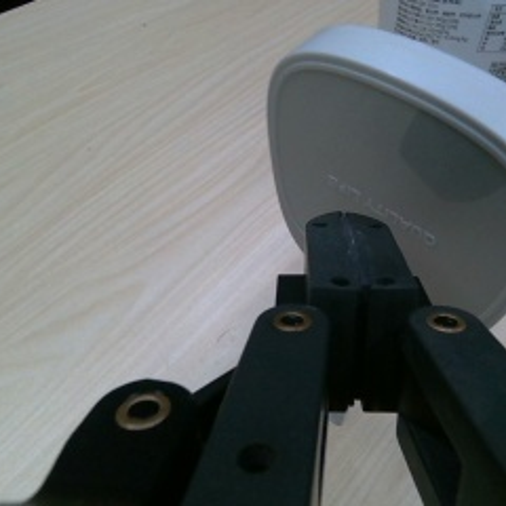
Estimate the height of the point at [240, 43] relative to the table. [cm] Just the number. 0.0
